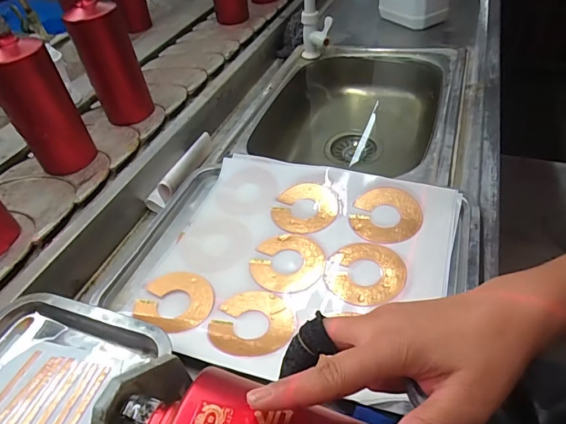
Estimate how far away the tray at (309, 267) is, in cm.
46.9
